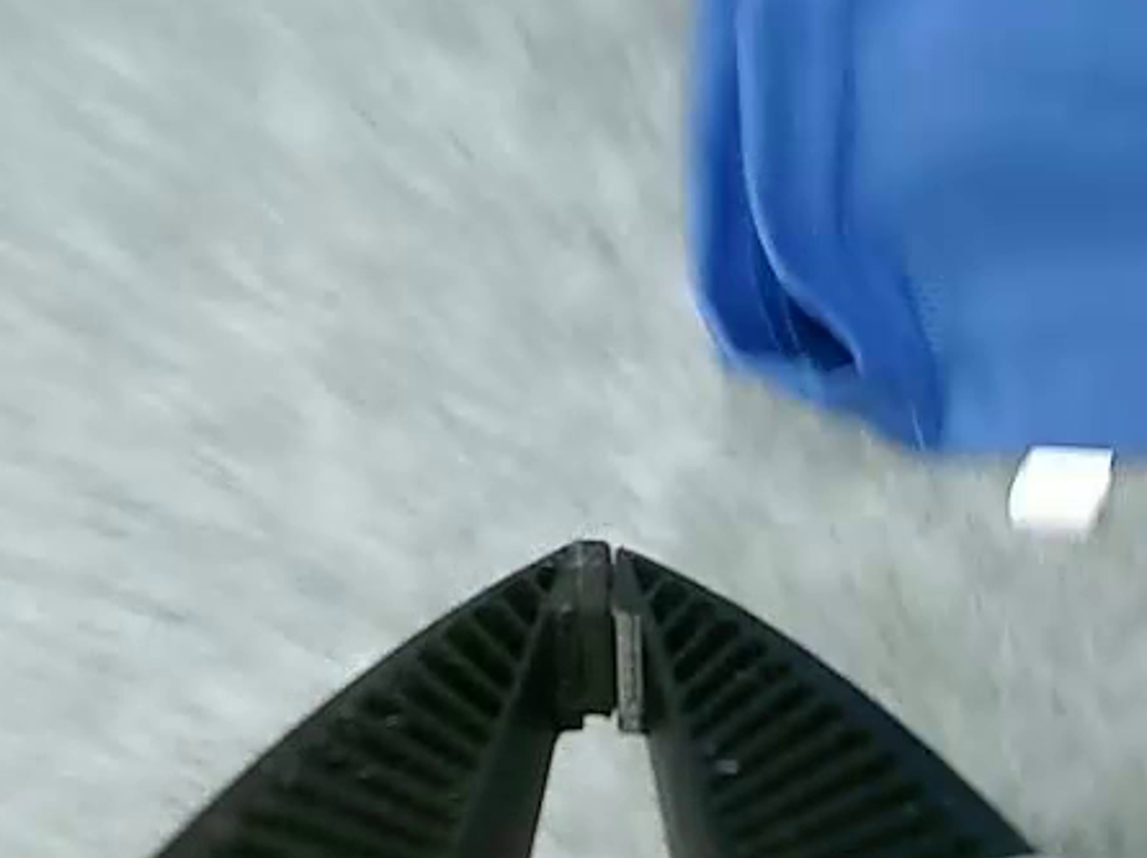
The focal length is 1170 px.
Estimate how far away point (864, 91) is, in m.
0.190
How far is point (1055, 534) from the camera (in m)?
0.215
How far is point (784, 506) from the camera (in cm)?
21.6
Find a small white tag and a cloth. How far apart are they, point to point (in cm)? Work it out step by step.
Small white tag: at (1060, 488), depth: about 21.2 cm
Cloth: at (1112, 50), depth: about 18.6 cm
Difference in the image plane: about 7.2 cm
Depth difference = 21.2 - 18.6 = 2.6 cm
Distance = sqrt(difference in the image plane^2 + depth difference^2) = sqrt(7.2^2 + 2.6^2) = 7.7 cm
